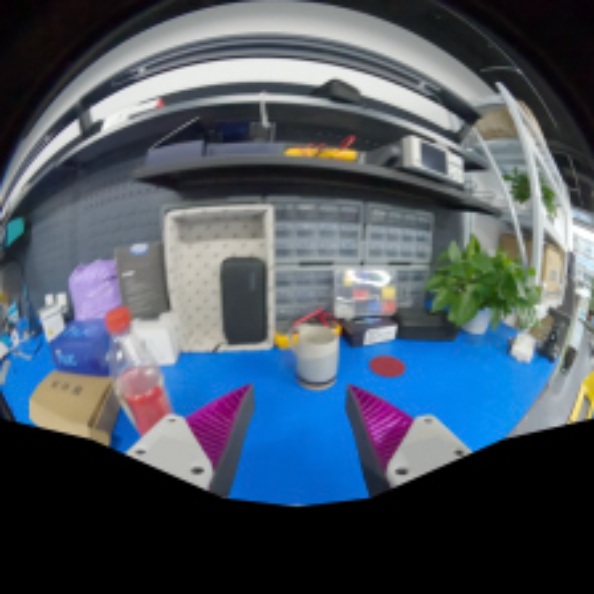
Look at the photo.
the white cup max extent	12.1 centimeters.
farther target (the white cup, the potted plant)	The potted plant.
the blue table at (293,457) depth from viewpoint	27.1 centimeters.
sensor-to-small red disc distance	50.1 centimeters.
width across the white cup	7.9 centimeters.
the small red disc at (388,364) to the potted plant at (486,285) dist	38.6 centimeters.
